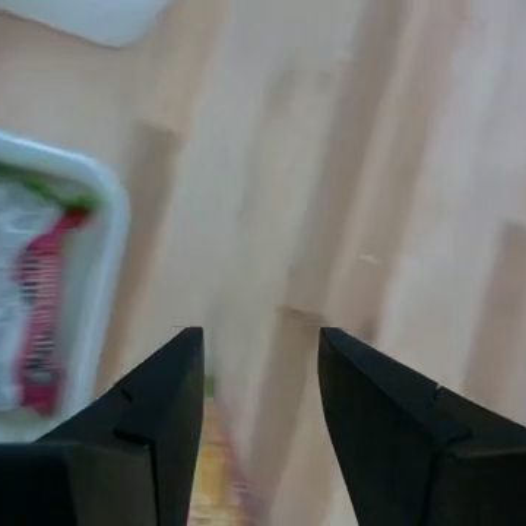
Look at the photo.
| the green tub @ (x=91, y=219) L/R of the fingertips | Left. |
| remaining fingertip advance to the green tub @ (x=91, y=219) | 134 mm. |
